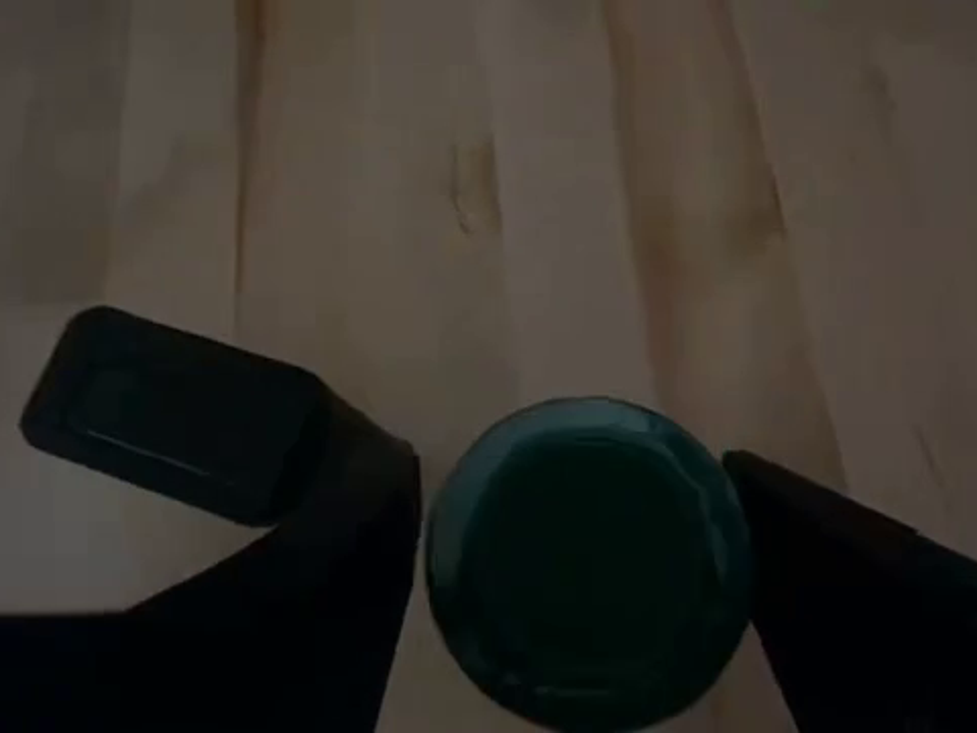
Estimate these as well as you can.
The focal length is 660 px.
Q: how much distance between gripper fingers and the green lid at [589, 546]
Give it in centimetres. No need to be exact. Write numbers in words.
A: Two centimetres
